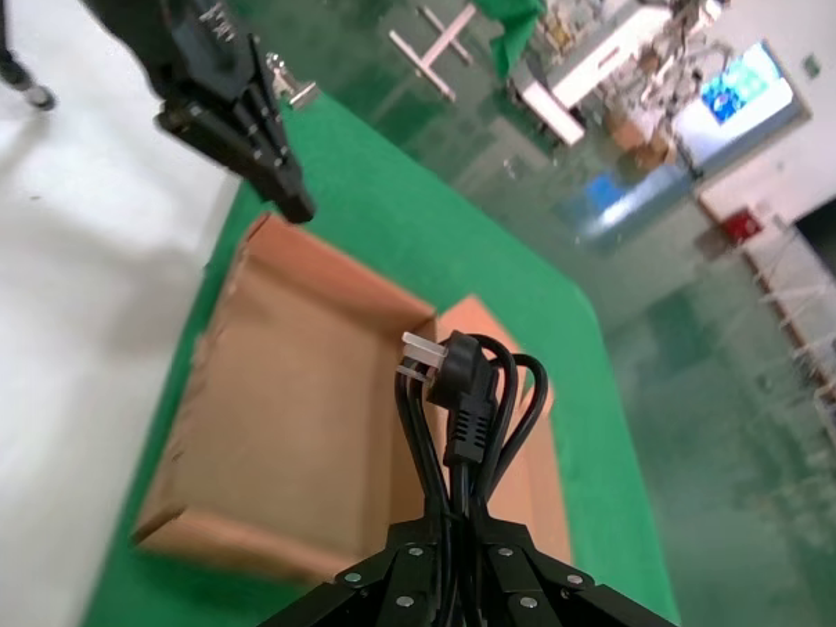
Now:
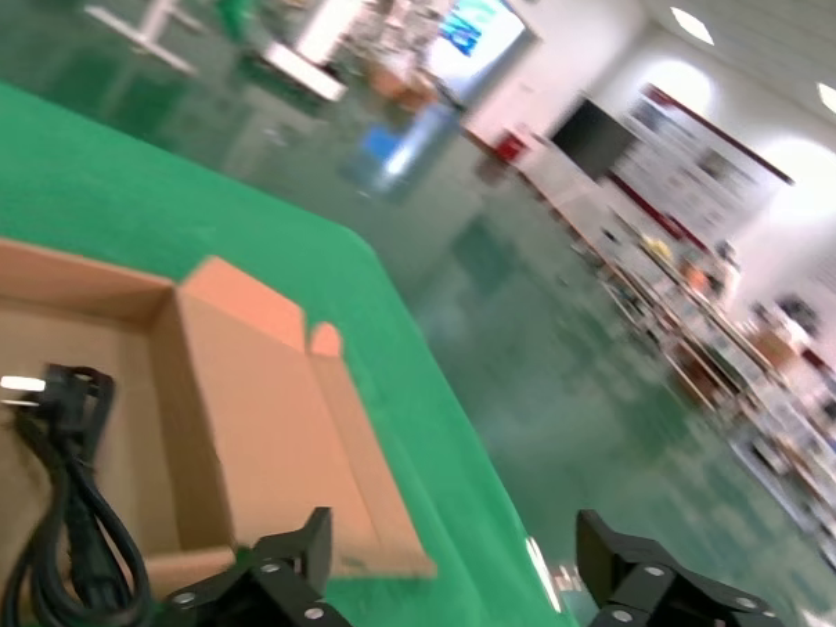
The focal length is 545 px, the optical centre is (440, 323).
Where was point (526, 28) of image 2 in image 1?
[797, 102]
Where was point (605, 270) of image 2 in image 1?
[823, 388]
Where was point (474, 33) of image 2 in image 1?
[736, 101]
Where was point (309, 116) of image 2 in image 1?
[543, 154]
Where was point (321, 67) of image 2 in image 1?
[569, 110]
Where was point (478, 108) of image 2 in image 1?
[716, 177]
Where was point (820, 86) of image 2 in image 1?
out of view
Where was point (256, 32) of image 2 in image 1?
[519, 70]
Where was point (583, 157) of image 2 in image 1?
[833, 256]
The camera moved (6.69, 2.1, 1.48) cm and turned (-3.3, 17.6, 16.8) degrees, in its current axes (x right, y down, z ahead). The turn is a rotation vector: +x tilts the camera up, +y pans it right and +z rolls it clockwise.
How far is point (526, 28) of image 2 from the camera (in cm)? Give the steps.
In image 1: (797, 102)
Lens distortion: small
Without the rotation = (797, 102) rotated by (3.3, -17.6, -16.8) degrees = (529, 30)
Parallax in x = 529 - 526 = 3 px, too small to triangulate
Estimated depth ≈ 598.6 cm
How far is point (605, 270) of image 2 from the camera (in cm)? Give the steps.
In image 1: (823, 388)
Lens distortion: small
Without the rotation = (823, 388) rotated by (3.3, -17.6, -16.8) degrees = (611, 275)
Parallax in x = 611 - 605 = 6 px, too small to triangulate
Estimated depth ≈ 571.6 cm
